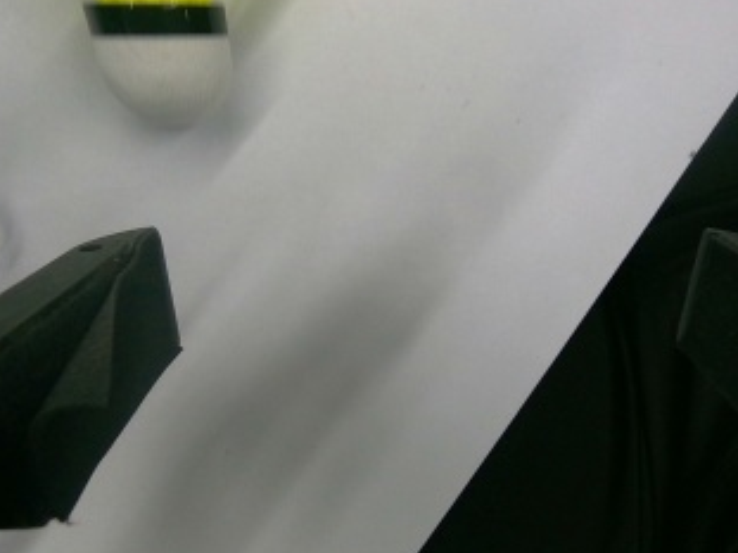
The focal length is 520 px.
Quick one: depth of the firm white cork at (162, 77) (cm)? Around 10.6 centimeters.
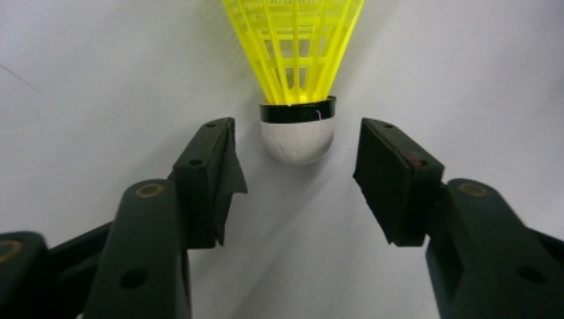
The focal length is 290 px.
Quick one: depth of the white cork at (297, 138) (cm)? Around 9.7 centimeters.
